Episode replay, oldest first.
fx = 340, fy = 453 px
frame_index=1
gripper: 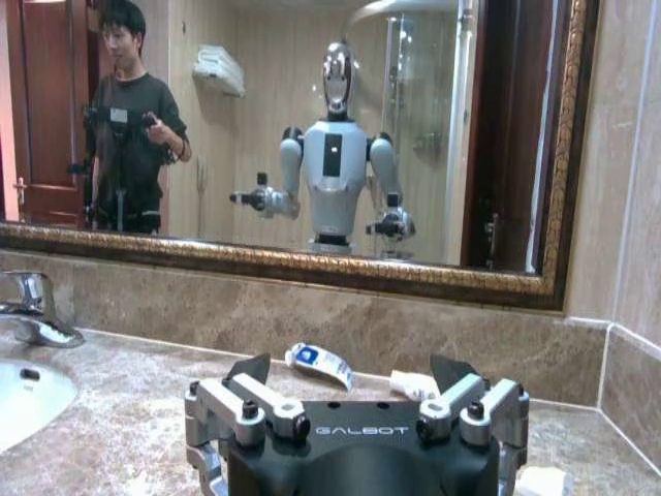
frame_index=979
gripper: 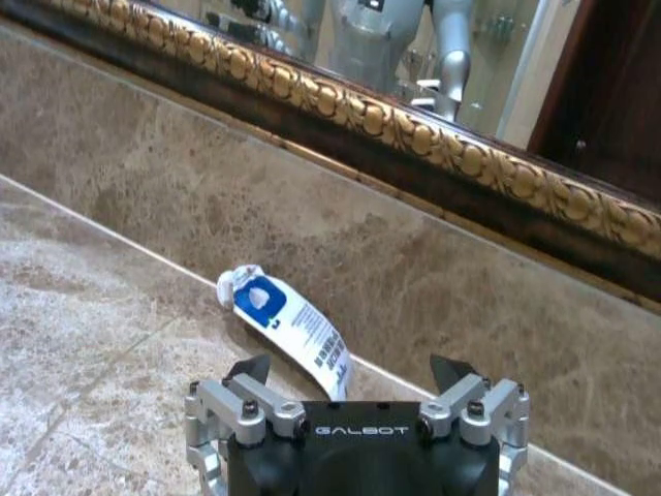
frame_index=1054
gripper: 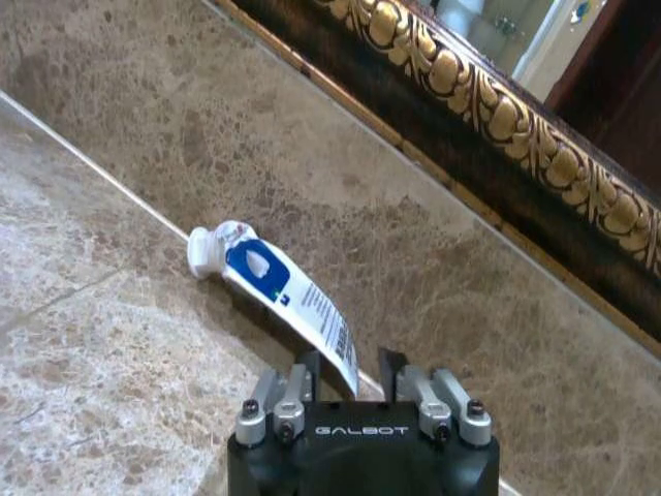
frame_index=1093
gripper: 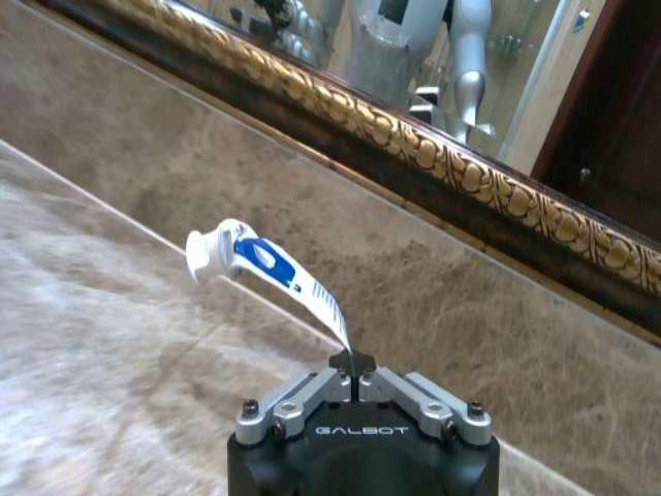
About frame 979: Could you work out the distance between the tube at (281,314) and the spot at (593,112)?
Close to 1.23 meters.
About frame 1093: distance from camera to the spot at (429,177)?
It's 0.28 meters away.
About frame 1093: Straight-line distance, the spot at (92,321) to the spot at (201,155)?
About 0.15 meters apart.
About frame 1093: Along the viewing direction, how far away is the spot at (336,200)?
The depth is 0.31 meters.
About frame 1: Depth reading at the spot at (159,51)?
Somewhere near 2.13 meters.
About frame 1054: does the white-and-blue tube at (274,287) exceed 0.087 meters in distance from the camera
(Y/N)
Y
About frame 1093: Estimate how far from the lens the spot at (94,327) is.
Maybe 0.25 meters.
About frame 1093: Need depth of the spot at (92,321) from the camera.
Approximately 0.26 meters.
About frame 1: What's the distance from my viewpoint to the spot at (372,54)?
The spot at (372,54) sits about 2.29 meters away.
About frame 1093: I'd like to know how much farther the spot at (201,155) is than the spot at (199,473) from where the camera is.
The gap is 0.13 meters.
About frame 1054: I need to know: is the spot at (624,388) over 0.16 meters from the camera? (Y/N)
Y
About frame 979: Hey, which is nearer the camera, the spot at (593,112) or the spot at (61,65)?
The spot at (61,65), it seems.
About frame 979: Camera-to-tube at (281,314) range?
I'd estimate 0.29 meters.
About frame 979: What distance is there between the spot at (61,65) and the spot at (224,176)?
Best guess: 0.19 meters.
